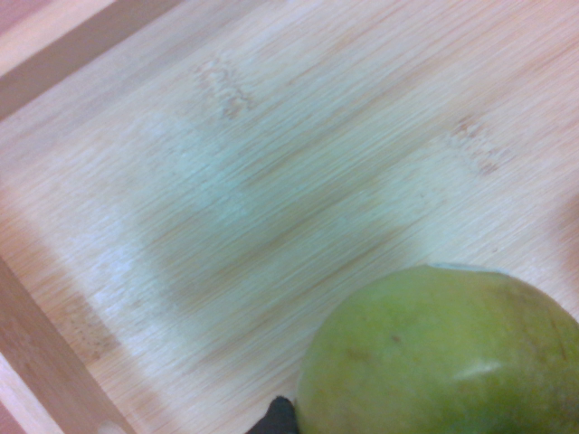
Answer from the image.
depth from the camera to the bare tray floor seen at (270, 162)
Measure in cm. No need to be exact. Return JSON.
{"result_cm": 17}
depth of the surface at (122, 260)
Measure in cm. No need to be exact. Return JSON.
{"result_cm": 17}
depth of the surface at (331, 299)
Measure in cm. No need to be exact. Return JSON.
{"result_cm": 18}
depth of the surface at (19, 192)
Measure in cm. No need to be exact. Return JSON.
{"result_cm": 17}
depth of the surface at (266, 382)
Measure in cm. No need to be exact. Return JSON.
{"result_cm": 18}
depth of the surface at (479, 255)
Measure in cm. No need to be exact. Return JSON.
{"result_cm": 18}
